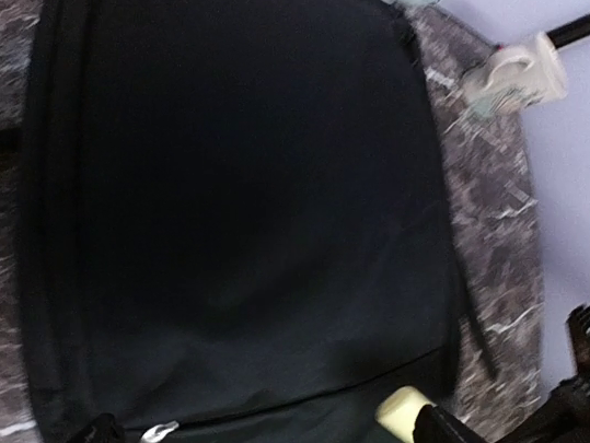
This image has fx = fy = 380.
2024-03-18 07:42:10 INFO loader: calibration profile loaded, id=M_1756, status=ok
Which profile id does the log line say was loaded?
M_1756

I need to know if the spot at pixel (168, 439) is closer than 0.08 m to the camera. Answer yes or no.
No.

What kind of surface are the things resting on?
They are on a surface with a dark, marbled stone pattern and pale veins.

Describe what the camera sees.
A large piece of black fabric, which looks like a bag, covers most of a marble-patterned surface. A pale mug with a printed design is near the edge at the top right, and dark gripper parts show at the bottom corners. A pale yellow tip is next to the gripper part on the right.

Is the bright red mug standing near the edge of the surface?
The mug near the edge is white or cream with a greenish design, not red.

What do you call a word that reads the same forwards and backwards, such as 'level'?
A palindrome

